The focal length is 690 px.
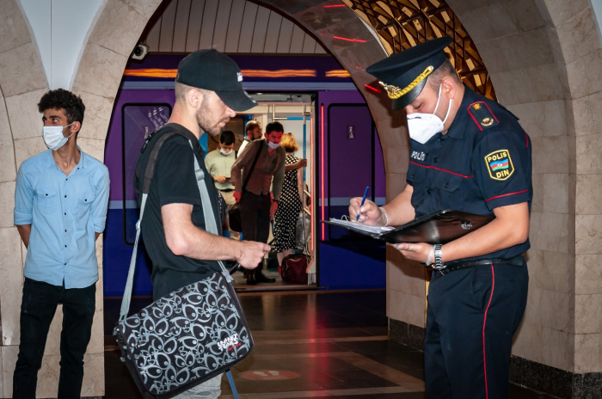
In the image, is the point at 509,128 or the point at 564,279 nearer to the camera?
the point at 509,128

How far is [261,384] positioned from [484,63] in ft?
9.64

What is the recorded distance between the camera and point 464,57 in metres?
5.57

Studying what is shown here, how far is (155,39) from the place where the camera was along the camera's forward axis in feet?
28.8

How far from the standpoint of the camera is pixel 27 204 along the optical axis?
4.01m

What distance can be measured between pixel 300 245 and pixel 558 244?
5.60m

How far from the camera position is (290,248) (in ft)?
32.3

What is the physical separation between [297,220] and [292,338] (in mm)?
3523

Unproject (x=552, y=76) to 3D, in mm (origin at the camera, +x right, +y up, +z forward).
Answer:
(1734, 851, 4730)

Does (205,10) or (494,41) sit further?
(205,10)

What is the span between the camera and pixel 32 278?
12.9 ft

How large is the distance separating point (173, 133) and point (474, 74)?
3.77 meters

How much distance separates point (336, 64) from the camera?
9.08m

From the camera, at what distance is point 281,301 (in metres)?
8.56

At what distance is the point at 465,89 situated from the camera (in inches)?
109

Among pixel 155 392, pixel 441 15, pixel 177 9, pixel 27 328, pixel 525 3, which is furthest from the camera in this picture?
pixel 177 9

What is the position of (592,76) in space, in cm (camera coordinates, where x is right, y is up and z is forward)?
(198, 84, 468)

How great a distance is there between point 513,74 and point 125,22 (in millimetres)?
2760

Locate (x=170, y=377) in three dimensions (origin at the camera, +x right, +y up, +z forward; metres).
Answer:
(-0.43, -0.58, 2.25)

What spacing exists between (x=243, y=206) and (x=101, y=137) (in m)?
4.46

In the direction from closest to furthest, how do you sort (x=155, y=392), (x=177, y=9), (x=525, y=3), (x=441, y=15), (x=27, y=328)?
(x=155, y=392) < (x=27, y=328) < (x=525, y=3) < (x=441, y=15) < (x=177, y=9)

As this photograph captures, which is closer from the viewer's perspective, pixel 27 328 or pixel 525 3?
pixel 27 328

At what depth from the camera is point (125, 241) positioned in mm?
8703
